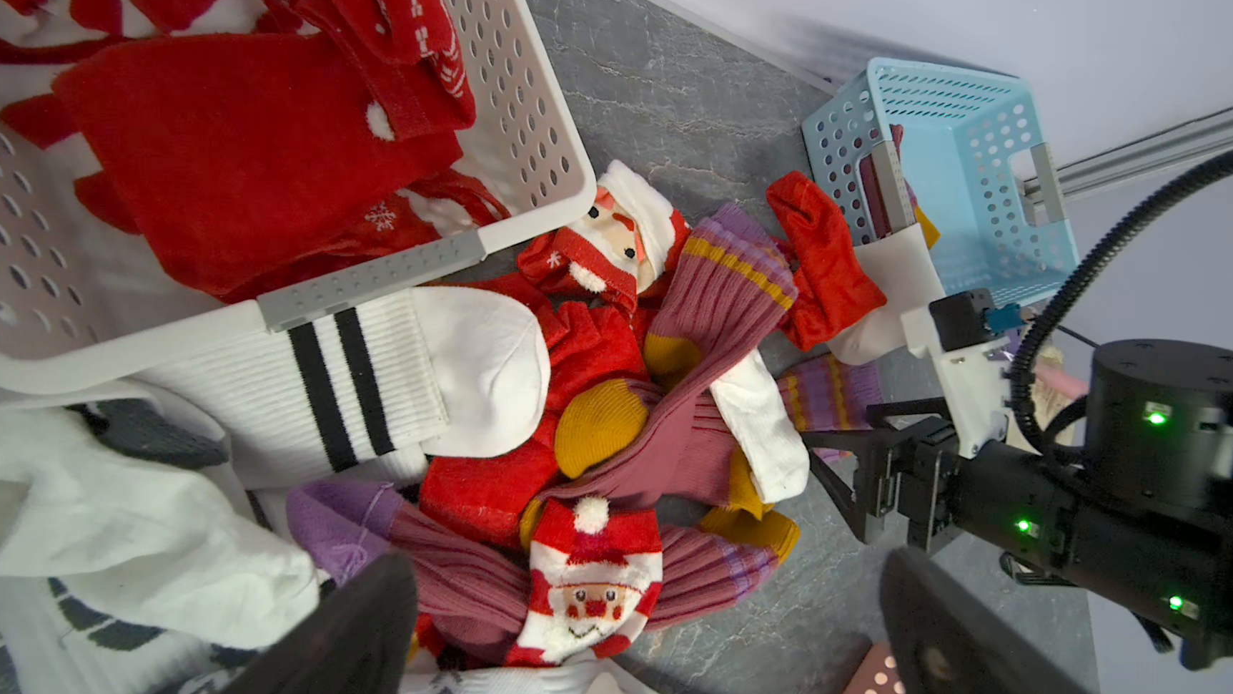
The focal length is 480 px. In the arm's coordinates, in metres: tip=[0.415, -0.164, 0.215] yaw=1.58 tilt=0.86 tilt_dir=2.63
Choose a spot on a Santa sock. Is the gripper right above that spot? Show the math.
Santa sock: pixel (596, 549)
Where the gripper would land: (465, 495)
Offset right in the image: about 0.070 m
Offset up in the image: about -0.029 m
Image right, in the arm's axes = (cos(yaw), sin(yaw)) = (cos(1.58), sin(1.58)) = (-0.009, 1.000)
Image up, in the arm's axes = (-sin(yaw), cos(yaw)) = (-1.000, -0.009)
Move = offset right * image right + offset up * image up = 0.070 * (-0.009, 1.000) + (-0.029) * (-1.000, -0.009) = (0.028, 0.070) m
Goal = tip + move = (0.415, -0.164) + (0.028, 0.070) = (0.443, -0.094) m
Distance to move = sqrt(0.028^2 + 0.070^2) = 0.075 m
Lined up (within 0.02 m)? 0.075 >= 0.02, so no
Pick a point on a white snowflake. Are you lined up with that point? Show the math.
White snowflake: pixel (386, 225)
Where the gripper would land: (465, 495)
Offset right in the image: about -0.049 m
Offset up in the image: about 0.122 m
Image right, in the arm's axes = (cos(yaw), sin(yaw)) = (cos(1.58), sin(1.58)) = (-0.009, 1.000)
Image up, in the arm's axes = (-sin(yaw), cos(yaw)) = (-1.000, -0.009)
Move = offset right * image right + offset up * image up = -0.049 * (-0.009, 1.000) + 0.122 * (-1.000, -0.009) = (-0.122, -0.050) m
Goal = tip + move = (0.415, -0.164) + (-0.122, -0.050) = (0.293, -0.214) m
Distance to move = sqrt((-0.122)^2 + (-0.050)^2) = 0.132 m
Lined up (within 0.02 m)? 0.132 >= 0.02, so no
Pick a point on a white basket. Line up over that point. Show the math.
White basket: pixel (67, 310)
Where the gripper would land: (465, 495)
Offset right in the image: about -0.147 m
Offset up in the image: about 0.067 m
Image right, in the arm's axes = (cos(yaw), sin(yaw)) = (cos(1.58), sin(1.58)) = (-0.009, 1.000)
Image up, in the arm's axes = (-sin(yaw), cos(yaw)) = (-1.000, -0.009)
Move = offset right * image right + offset up * image up = -0.147 * (-0.009, 1.000) + 0.067 * (-1.000, -0.009) = (-0.066, -0.148) m
Goal = tip + move = (0.415, -0.164) + (-0.066, -0.148) = (0.349, -0.312) m
Distance to move = sqrt((-0.066)^2 + (-0.148)^2) = 0.162 m
Lined up to begin with (within 0.02 m)? 0.162 >= 0.02, so no
